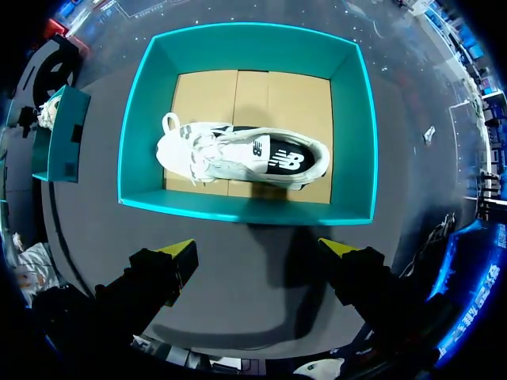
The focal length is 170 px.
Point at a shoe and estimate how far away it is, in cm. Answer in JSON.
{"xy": [204, 152], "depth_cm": 23.1}
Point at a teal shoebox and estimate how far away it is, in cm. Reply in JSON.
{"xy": [236, 45], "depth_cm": 23.0}
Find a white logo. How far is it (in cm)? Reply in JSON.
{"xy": [289, 161], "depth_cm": 27.3}
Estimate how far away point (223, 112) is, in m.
0.32
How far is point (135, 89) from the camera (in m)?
0.18
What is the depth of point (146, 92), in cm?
21.4
